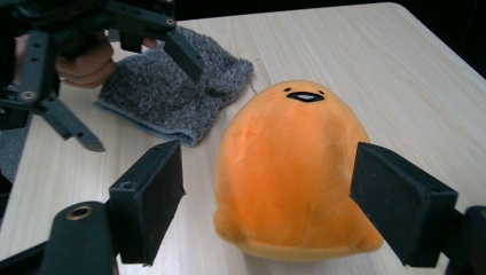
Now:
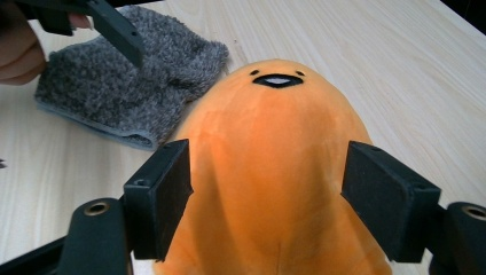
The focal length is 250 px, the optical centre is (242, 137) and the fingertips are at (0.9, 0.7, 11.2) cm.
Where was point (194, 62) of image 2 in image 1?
[225, 75]
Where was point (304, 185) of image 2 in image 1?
[325, 170]
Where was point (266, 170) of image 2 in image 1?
[300, 158]
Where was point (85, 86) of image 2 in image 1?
[140, 90]
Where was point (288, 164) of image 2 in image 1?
[315, 155]
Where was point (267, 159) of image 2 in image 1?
[301, 151]
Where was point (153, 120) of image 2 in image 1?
[193, 122]
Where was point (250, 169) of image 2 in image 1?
[288, 157]
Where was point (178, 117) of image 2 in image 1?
[212, 120]
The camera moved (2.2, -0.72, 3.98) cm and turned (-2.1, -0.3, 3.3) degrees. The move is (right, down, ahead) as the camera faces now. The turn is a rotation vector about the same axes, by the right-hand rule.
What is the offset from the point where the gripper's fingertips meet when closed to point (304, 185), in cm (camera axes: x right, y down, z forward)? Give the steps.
Match in image 1: (325, 170)
Lens distortion: small
Without the rotation = (325, 170) rotated by (2.1, 0.3, -3.3) degrees = (328, 156)
Parallax in y = 156 - 185 = -29 px
Pixels from centre = 156 - 137 = 19 px
Depth = (focal length · move down - pixels from centre · move ahead) / parallax = (250 · (-0.72) - 19 · 3.98) / (-29) = (-180 - 75.62) / (-29) = -255.62 / (-29) = 8.8 cm
Right of the camera = (x - centre x) · depth / focal length = (304 - 242) · 8.8 / 250 = 2.2 cm
Down from the camera = (y - centre y) · depth / focal length = (185 - 137) · 8.8 / 250 = 1.7 cm
Offset = (right, down, depth) - fingertips = (2.2, 1.7, 8.8) - (0.9, 0.7, 11.2) = (1.3, 1.0, -2.4) cm
Between the fingers? maybe
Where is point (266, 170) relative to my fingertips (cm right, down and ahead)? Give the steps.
Match in image 1: (300, 158)
Lens distortion: small
Without the rotation = (300, 158) rotated by (2.1, 0.3, -3.3) degrees = (302, 145)
Parallax in x = 302 - 266 = 36 px
Pixels from centre = 302 - 242 = 60 px
Depth = (focal length · move right - pixels from centre · move ahead) / parallax = (250 · 2.2 - 60 · 3.98) / 36 = (550 - 238.8) / 36 = 311.2 / 36 = 8.6 cm
Right of the camera = (x - centre x) · depth / focal length = (266 - 242) · 8.6 / 250 = 0.8 cm
Down from the camera = (y - centre y) · depth / focal length = (170 - 137) · 8.6 / 250 = 1.1 cm
Offset = (right, down, depth) - fingertips = (0.8, 1.1, 8.6) - (0.9, 0.7, 11.2) = (-0.1, 0.4, -2.6) cm
Between the fingers? maybe
